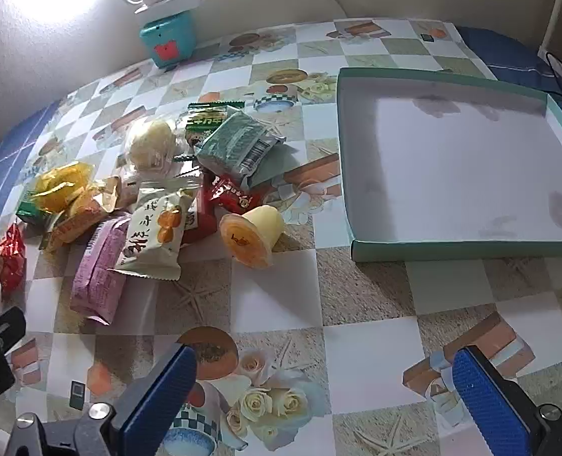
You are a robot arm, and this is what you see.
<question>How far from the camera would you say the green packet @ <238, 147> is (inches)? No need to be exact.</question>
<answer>11 in or so.</answer>
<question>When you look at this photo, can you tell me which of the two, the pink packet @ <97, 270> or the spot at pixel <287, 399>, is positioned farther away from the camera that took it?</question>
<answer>The pink packet @ <97, 270> is further.</answer>
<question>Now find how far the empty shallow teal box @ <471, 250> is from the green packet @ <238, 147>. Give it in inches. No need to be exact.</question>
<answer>About 8 in.</answer>
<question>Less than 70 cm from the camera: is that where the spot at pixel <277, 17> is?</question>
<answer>Yes.</answer>
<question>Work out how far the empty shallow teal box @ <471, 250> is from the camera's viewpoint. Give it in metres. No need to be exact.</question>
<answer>About 0.20 m from the camera.</answer>
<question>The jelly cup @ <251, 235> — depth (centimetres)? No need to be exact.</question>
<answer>21 cm, roughly.</answer>
